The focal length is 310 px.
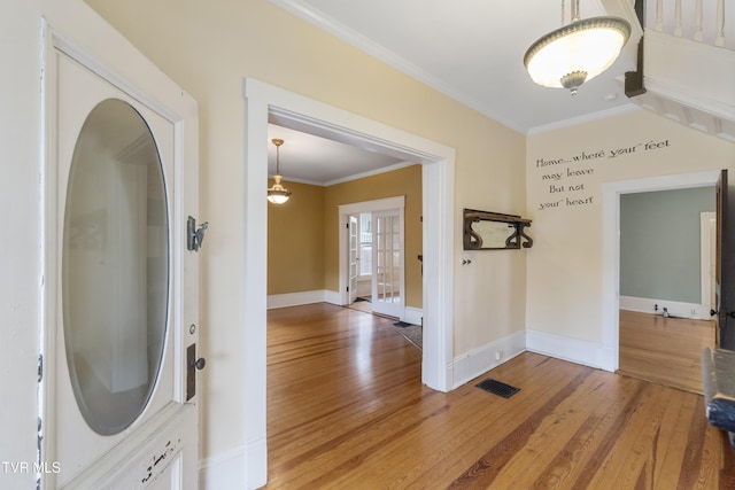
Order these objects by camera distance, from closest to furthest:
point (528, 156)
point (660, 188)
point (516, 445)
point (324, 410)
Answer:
point (516, 445) → point (324, 410) → point (660, 188) → point (528, 156)

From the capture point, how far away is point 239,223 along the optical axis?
5.50ft

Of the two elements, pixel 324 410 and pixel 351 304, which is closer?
pixel 324 410

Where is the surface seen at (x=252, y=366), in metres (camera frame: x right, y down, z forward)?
(-0.64, 0.67, 1.70)

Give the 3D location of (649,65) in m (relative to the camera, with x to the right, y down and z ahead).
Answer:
(1.77, -1.13, 1.93)

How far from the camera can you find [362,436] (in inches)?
86.7

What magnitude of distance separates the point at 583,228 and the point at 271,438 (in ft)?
12.3

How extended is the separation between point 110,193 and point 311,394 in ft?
7.94

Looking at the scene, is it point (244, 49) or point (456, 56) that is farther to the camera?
point (456, 56)

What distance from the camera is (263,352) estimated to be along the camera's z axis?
1.75 metres

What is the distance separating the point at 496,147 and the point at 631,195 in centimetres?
456

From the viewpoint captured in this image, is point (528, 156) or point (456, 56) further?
point (528, 156)

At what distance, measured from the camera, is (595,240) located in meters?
3.41

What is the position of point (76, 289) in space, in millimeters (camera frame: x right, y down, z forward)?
(-779, 120, 820)

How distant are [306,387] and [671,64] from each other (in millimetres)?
3622

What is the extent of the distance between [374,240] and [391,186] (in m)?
1.16

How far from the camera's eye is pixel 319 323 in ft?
17.3

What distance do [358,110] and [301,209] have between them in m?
4.85

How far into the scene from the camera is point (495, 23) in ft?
6.60

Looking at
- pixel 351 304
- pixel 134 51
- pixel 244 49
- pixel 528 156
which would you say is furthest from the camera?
pixel 351 304

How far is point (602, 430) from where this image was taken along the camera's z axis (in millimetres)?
2270

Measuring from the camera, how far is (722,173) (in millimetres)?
2299

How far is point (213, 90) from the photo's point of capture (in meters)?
1.58
